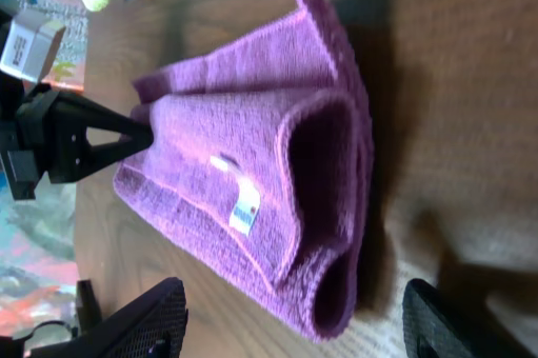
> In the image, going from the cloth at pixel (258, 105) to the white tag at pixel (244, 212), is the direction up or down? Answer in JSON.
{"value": "down"}
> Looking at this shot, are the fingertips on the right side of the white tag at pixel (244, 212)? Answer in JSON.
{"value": true}
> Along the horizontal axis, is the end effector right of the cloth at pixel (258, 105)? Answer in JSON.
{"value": true}
